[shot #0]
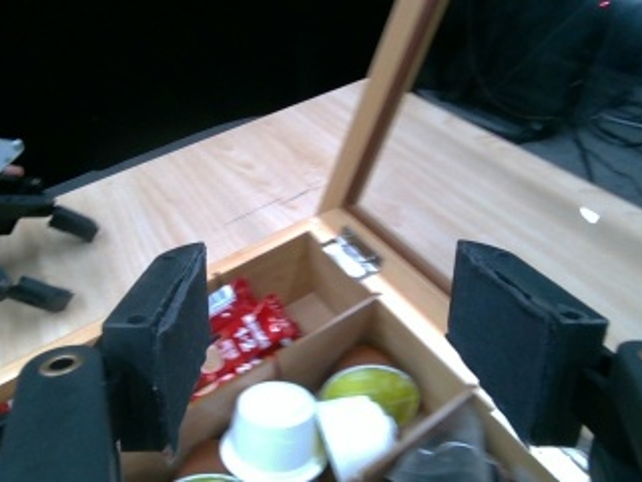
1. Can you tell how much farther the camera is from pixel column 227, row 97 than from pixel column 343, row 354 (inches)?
39.2
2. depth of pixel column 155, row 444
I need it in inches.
2.8
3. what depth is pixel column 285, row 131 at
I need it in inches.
20.4
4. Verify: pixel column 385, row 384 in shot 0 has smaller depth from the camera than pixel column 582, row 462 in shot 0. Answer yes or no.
No.
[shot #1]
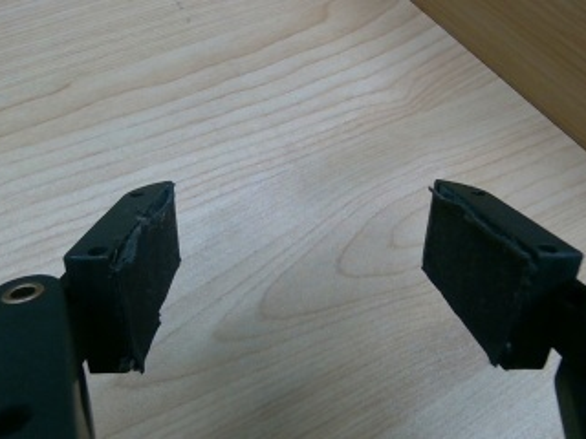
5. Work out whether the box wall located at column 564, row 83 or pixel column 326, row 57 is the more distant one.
pixel column 326, row 57
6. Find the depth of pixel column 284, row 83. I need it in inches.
7.0
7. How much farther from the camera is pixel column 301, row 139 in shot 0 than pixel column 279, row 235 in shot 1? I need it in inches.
14.4
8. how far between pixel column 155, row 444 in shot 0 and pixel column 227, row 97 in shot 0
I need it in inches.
51.1
